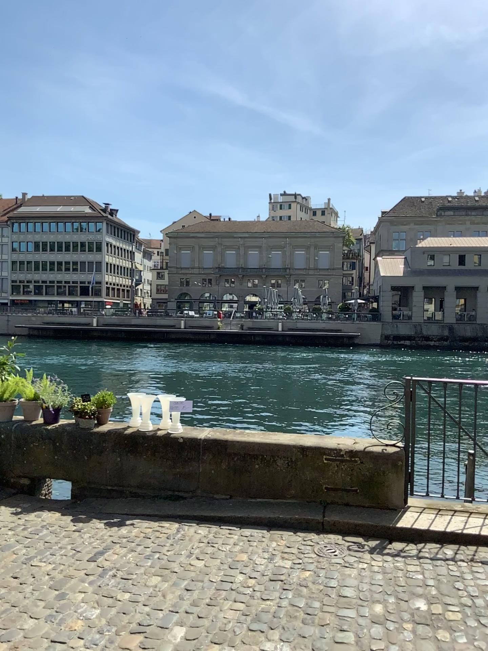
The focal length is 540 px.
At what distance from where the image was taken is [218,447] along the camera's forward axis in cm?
465

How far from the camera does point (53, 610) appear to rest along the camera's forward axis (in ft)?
9.18

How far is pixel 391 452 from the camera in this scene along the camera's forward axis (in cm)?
438

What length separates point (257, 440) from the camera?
4605 millimetres

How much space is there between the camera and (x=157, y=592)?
3037 millimetres

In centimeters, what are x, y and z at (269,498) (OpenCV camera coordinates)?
(20, 145, 451)

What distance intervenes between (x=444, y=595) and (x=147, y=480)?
262cm

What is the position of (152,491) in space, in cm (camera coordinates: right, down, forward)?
(-81, 146, 472)

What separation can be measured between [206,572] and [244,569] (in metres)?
0.23

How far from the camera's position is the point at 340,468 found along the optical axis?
443 cm

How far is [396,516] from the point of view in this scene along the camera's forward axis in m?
4.23

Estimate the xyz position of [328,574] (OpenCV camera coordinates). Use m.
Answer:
(0.50, 1.51, 3.26)

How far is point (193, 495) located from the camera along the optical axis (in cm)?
465

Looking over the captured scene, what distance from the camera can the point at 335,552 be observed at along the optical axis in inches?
141
